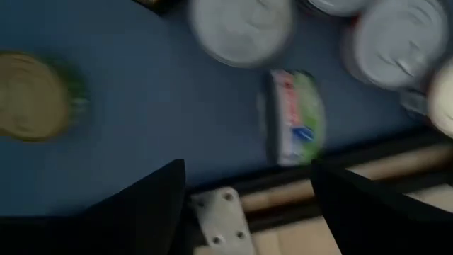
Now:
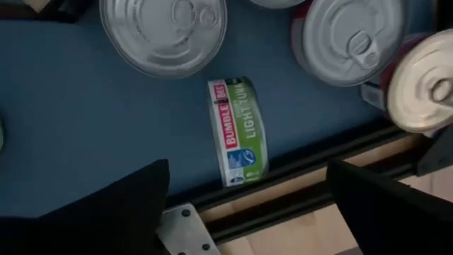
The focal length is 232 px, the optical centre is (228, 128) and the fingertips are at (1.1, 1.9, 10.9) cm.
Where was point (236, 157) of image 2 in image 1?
[297, 133]
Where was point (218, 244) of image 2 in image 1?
[252, 235]
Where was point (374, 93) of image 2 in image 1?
[415, 99]
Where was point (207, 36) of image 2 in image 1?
[275, 31]
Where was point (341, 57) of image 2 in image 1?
[386, 61]
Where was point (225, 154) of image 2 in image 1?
[286, 128]
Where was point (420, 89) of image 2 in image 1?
out of view
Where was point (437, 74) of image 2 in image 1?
out of view
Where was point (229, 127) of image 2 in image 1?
[292, 105]
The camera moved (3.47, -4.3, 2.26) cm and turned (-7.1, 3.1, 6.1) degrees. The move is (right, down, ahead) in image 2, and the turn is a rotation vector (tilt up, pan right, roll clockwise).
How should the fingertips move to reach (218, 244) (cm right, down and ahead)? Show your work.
Same point in image 1: (252, 235)
Lens distortion: small
With the camera's turn undone = (252, 235) rotated by (7.1, -3.1, -6.1) degrees = (248, 199)
Shift in y = 199 - 244 = -45 px
Pixels from centre = 199 - 128 = 71 px
Depth = (focal length * move down - pixels from centre * move ahead) / shift = (232 * (-4.3) - 71 * 2.26) / (-45) = (-997.6 - 160.46) / (-45) = -1158.06 / (-45) = 25.7 cm
Right of the camera = (x - centre x) * depth / focal length = (218 - 228) * 25.7 / 232 = -1.1 cm
Down from the camera = (y - centre y) * depth / focal length = (244 - 128) * 25.7 / 232 = 12.8 cm
From the fingertips = (right, down, depth) - fingertips = (-1.1, 12.8, 25.7) - (1.1, 1.9, 10.9) = (-2.2, 10.9, 14.8) cm
Would the fingertips close on that exact spot? no
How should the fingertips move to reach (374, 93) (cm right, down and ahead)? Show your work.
Same point in image 1: (415, 99)
Lens distortion: small
With the camera's turn undone = (415, 99) rotated by (7.1, -3.1, -6.1) degrees = (394, 52)
Shift in y = 52 - 93 = -41 px
Pixels from centre = 52 - 128 = -76 px
Depth = (focal length * move down - pixels from centre * move ahead) / shift = (232 * (-4.3) - (-76) * 2.26) / (-41) = (-997.6 - (-171.76)) / (-41) = -825.84 / (-41) = 20.1 cm
Right of the camera ≈ 12.8 cm
Down from the camera ≈ -3.1 cm
From the fingertips = (right, down, depth) - fingertips = (12.8, -3.1, 20.1) - (1.1, 1.9, 10.9) = (11.7, -5.0, 9.2) cm
Would the fingertips close on that exact spot? no
